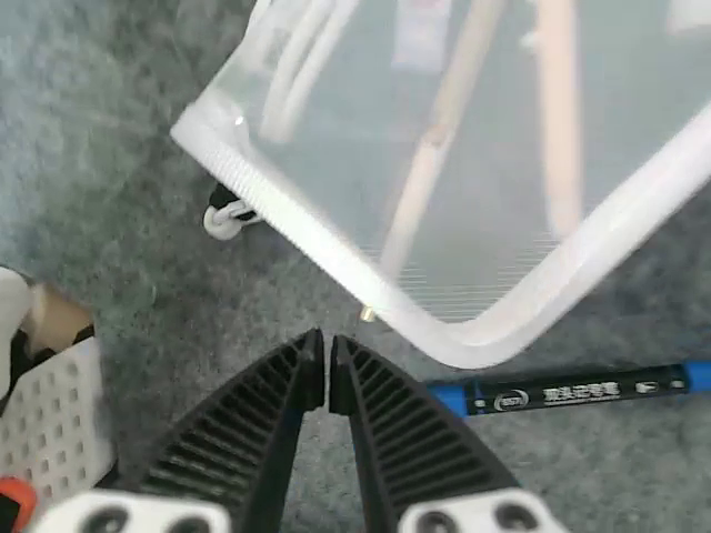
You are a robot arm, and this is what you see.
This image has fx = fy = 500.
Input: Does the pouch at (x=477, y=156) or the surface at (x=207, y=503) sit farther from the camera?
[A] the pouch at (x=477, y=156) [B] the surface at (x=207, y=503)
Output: A
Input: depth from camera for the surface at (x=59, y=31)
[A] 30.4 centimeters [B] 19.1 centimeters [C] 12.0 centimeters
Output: B
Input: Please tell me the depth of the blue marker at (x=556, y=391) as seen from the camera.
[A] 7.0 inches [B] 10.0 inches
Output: A
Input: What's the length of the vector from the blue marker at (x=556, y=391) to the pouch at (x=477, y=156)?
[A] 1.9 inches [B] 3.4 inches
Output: B
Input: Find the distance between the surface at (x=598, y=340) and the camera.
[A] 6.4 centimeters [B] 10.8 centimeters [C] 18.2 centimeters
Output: C
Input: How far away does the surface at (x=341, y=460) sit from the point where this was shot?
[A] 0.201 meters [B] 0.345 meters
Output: A
